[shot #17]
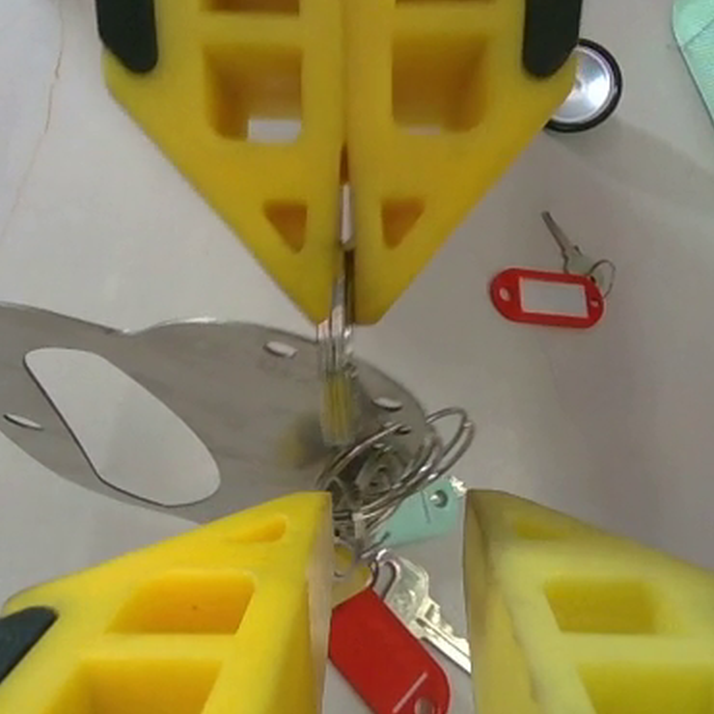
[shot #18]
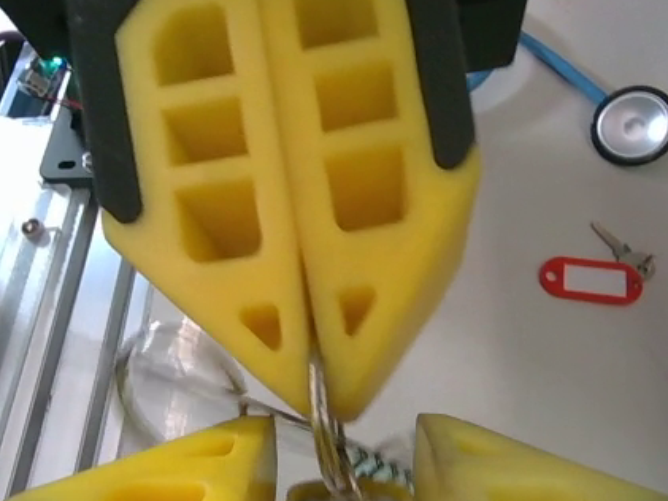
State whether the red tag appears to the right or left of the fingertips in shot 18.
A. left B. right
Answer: B
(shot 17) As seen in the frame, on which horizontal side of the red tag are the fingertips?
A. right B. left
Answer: B
